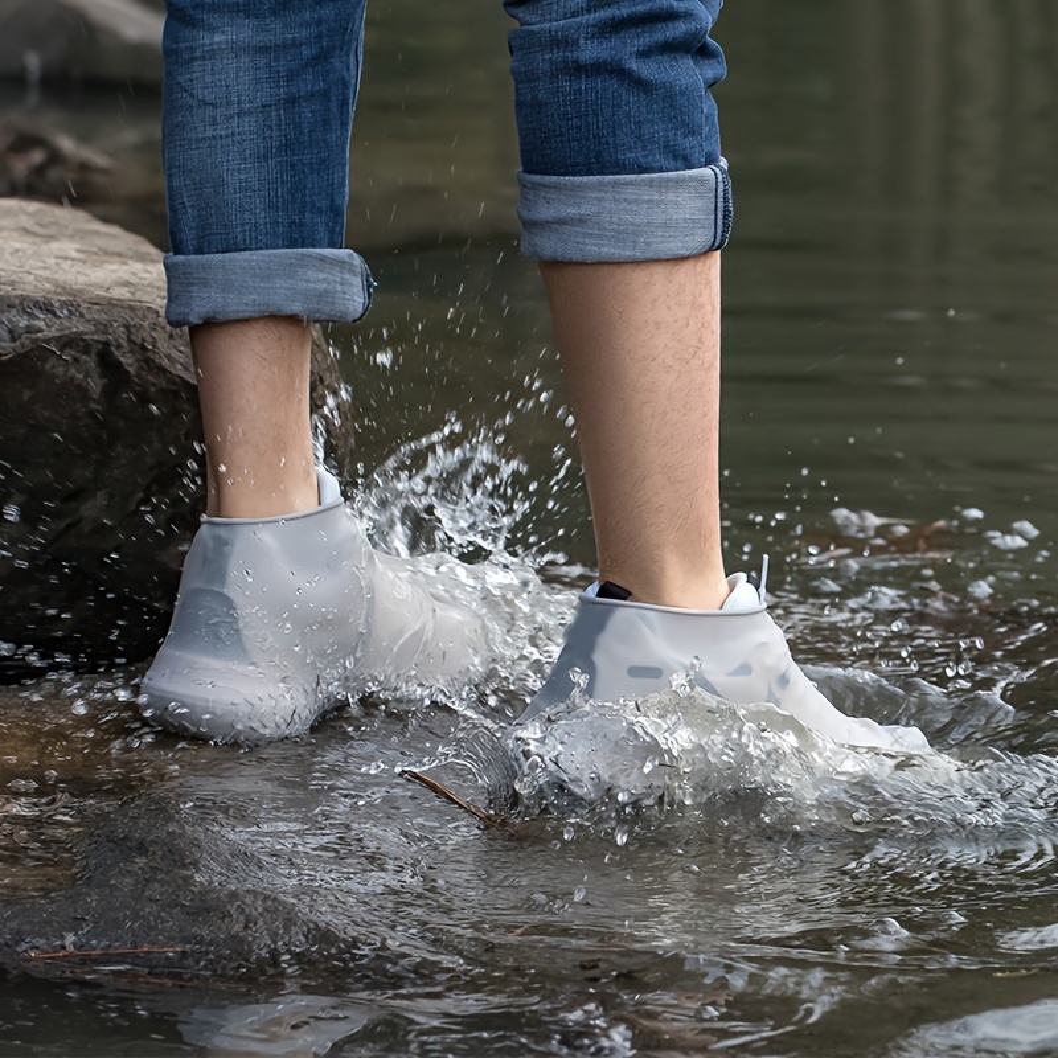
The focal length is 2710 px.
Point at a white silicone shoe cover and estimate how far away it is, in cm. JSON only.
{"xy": [693, 652], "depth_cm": 190.0}
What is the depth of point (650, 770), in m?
1.864
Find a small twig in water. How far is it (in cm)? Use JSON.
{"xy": [102, 952], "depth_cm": 164.9}
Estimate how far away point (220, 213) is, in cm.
197.9
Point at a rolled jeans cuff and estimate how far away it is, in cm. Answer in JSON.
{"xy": [627, 214], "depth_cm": 186.2}
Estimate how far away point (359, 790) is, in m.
1.916
